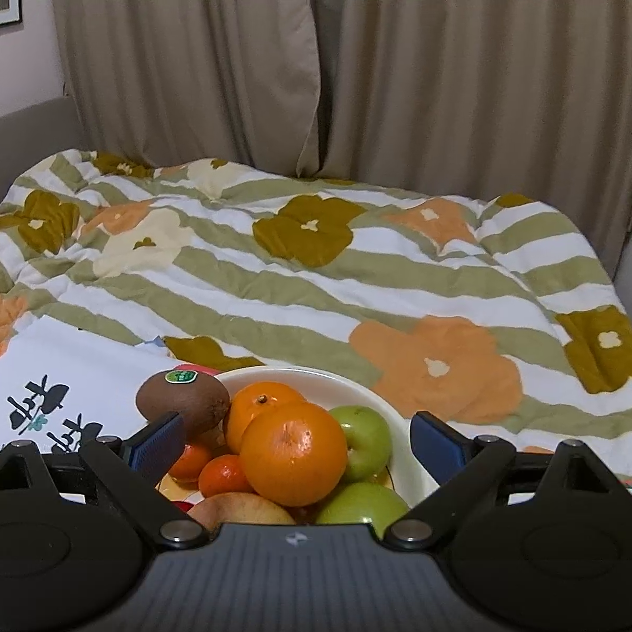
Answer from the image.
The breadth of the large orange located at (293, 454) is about 5.8 cm.
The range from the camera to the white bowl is 29.5 cm.
